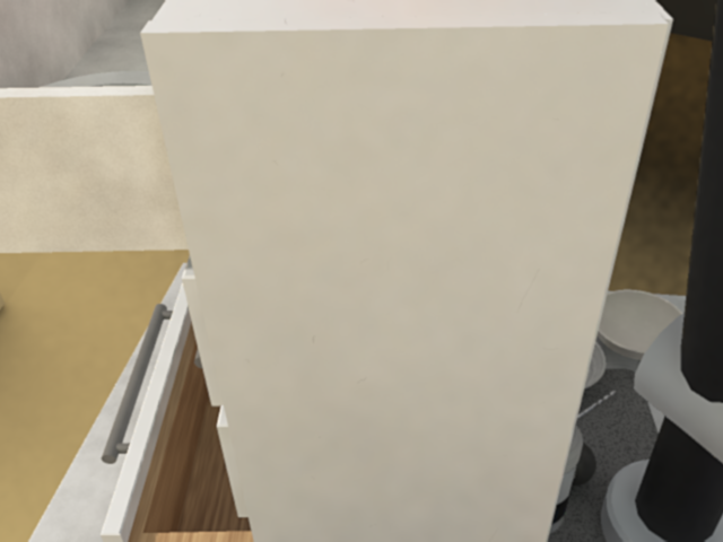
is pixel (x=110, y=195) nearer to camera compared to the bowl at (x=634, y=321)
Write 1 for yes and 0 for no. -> 1
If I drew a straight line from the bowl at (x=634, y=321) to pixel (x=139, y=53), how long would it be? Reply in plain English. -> distance from the bowl at (x=634, y=321) to pixel (x=139, y=53) is roughly 25.2in
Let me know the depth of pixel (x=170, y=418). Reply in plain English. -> From where the picture was taken, pixel (x=170, y=418) is about 20.7in away.
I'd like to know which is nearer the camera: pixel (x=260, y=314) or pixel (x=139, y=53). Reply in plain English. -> Of pixel (x=139, y=53) and pixel (x=260, y=314), the one nearer the lens is pixel (x=260, y=314).
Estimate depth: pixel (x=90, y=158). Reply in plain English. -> The estimated depth of pixel (x=90, y=158) from the camera is 10.9in.
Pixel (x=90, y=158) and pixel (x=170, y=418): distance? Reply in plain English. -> A straight line from pixel (x=90, y=158) to pixel (x=170, y=418) would be 11.5in long.
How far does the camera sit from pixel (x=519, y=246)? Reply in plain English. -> The z-distance from the camera to pixel (x=519, y=246) is 11.0in.
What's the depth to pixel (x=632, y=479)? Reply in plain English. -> Along the camera's viewing axis, pixel (x=632, y=479) is 25.2in out.
